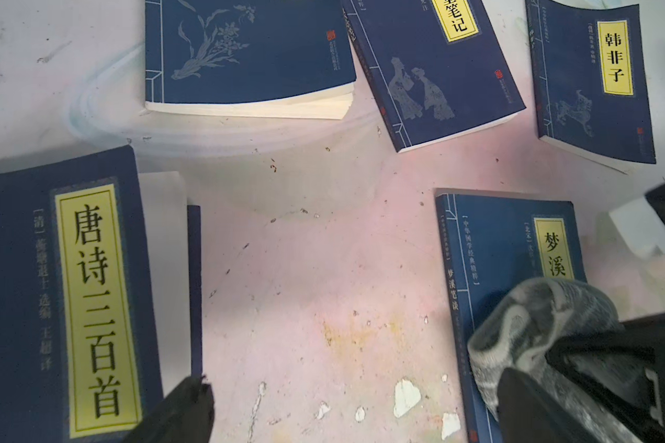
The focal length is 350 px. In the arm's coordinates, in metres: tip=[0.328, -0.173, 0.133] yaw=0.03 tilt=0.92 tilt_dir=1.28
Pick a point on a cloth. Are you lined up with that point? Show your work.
Cloth: at (532, 320)
Spot straight below the gripper: (271, 355)
Error right in the picture ≈ 0.165 m
Error up in the picture ≈ 0.018 m
Picture right, in the arm's axes = (cos(yaw), sin(yaw)) = (cos(0.03), sin(0.03)) = (1.000, 0.030)
Picture up, in the arm's axes = (-sin(yaw), cos(yaw)) = (-0.030, 1.000)
Move = error right × picture right + error up × picture up = 0.165 × (1.000, 0.030) + 0.018 × (-0.030, 1.000) = (0.164, 0.023) m
Goal = tip + move = (0.328, -0.173) + (0.164, 0.023) = (0.492, -0.150) m
Length of the move = √(0.164² + 0.023²) = 0.166 m
Lined up (within 0.02 m)? 0.166 ≥ 0.02, so no
